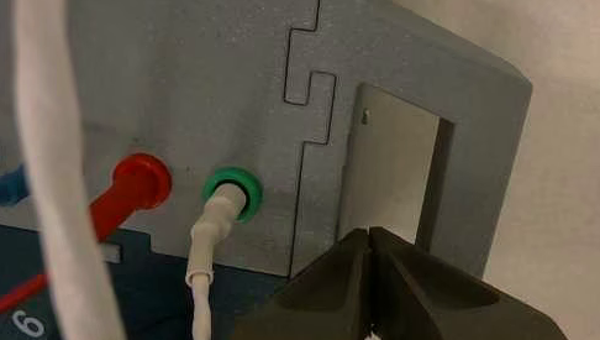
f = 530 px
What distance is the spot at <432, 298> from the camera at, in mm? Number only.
92

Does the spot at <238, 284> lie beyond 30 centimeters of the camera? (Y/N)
N

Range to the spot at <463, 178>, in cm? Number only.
12

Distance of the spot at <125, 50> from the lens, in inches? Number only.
5

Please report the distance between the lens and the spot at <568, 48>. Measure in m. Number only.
0.18

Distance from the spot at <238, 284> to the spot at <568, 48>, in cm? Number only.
14

